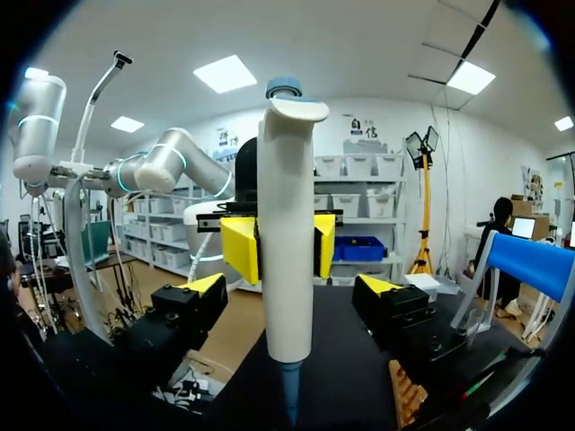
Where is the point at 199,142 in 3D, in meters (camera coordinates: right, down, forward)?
(-1.597, -1.167, 2.857)

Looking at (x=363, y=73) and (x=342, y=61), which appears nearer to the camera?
(x=342, y=61)

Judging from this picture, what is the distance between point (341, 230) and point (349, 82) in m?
1.927

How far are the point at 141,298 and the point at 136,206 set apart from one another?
6.675ft

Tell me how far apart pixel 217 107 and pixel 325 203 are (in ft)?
7.465

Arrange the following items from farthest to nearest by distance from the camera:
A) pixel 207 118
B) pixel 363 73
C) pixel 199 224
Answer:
pixel 207 118 > pixel 363 73 > pixel 199 224

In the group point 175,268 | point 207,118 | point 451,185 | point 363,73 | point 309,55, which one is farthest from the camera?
point 207,118

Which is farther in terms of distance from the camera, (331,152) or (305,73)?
(331,152)

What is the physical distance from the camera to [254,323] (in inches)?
59.59

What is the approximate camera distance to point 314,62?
1608mm

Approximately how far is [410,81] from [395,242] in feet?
6.816

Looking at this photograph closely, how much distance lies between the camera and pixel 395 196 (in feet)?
6.669

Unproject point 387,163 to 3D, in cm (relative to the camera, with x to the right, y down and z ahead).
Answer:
(97.6, -46.7, 171.4)

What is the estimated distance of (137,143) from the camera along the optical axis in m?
3.308

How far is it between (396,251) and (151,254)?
12.299 ft

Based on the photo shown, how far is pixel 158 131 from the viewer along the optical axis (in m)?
2.983

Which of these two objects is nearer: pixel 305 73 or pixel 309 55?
pixel 309 55

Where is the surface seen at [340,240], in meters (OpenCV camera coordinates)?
(0.575, 0.359, 2.181)

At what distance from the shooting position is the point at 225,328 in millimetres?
1392

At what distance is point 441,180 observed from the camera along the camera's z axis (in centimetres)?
194.2

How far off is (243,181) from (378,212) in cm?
180.4

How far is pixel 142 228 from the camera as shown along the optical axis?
2683mm

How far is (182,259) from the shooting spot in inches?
100.74
